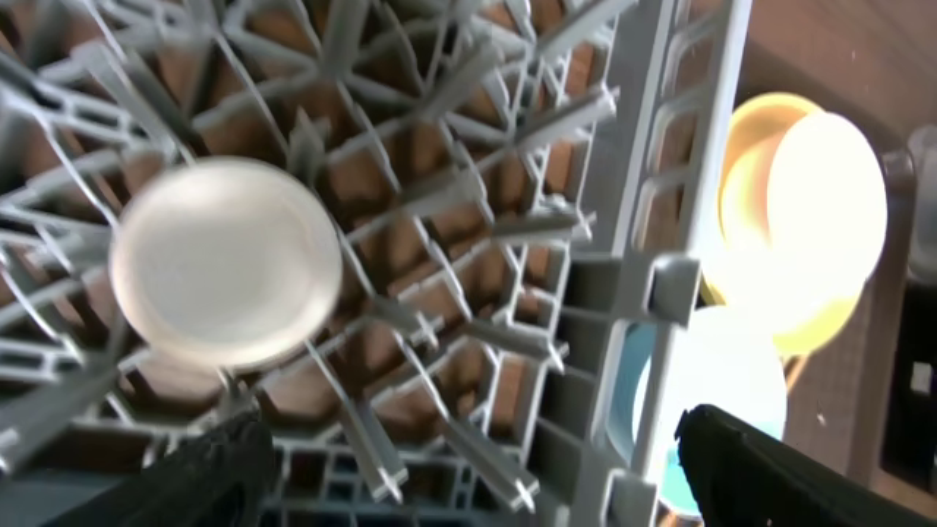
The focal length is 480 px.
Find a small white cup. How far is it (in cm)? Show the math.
Pixel: (227, 264)
Edge pixels: (147, 185), (304, 342)
Apparent span = √((304 - 147)² + (342 - 185)²) = 222 px
Real span ≈ 6.2 cm
Depth = focal length · real span / apparent span = 480 · 6.2 / 222 = 13.4 cm
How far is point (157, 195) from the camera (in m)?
0.13
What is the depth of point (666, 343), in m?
0.20
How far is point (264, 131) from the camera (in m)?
0.23
